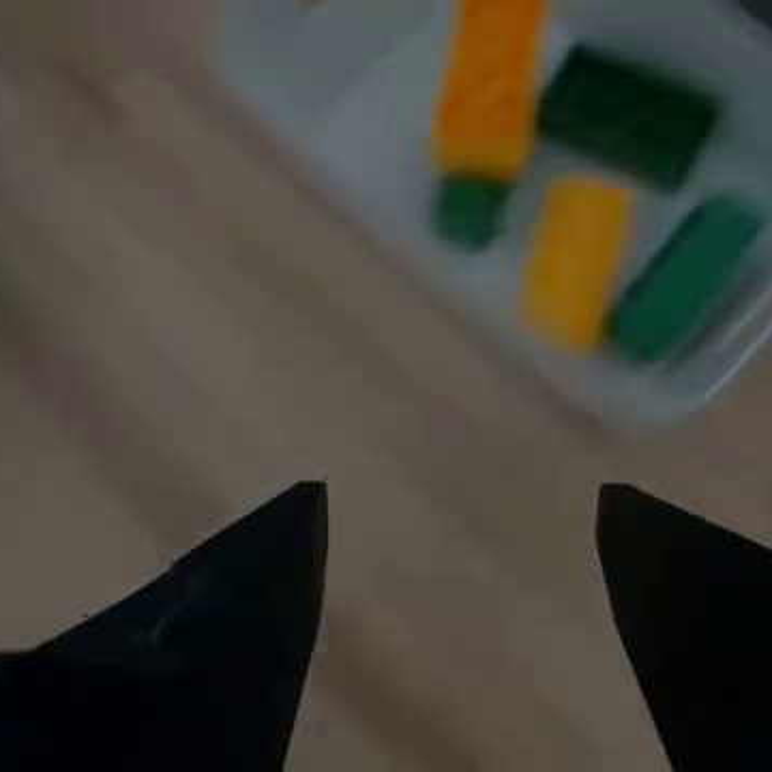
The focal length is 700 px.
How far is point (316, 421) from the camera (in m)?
0.28
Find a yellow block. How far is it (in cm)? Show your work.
Pixel: (584, 221)
Opposite edges: (552, 340), (600, 178)
Size in pixels = √((600 − 552)² + (340 − 178)²) = 169 px
Actual size ≈ 6.1 cm
Depth = focal length × actual size ÷ size in pixels = 700 × 6.1 ÷ 169 = 25.3 cm
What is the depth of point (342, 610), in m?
0.27
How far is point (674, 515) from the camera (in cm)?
9.1
